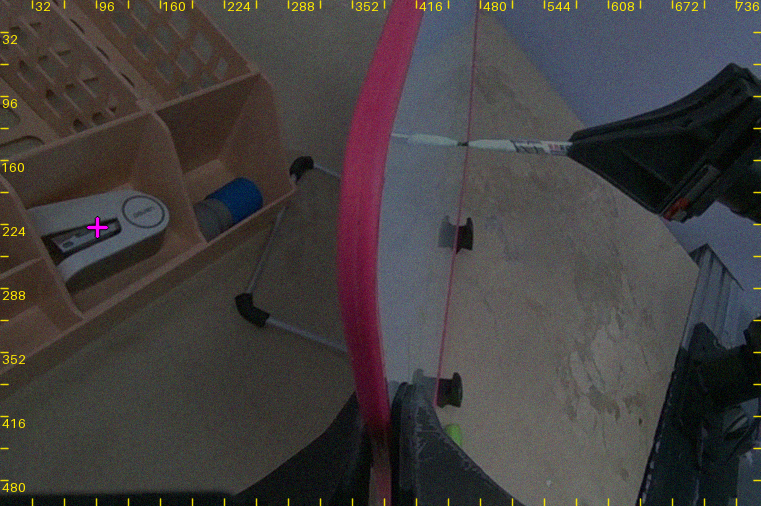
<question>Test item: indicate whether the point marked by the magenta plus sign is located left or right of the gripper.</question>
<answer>left</answer>
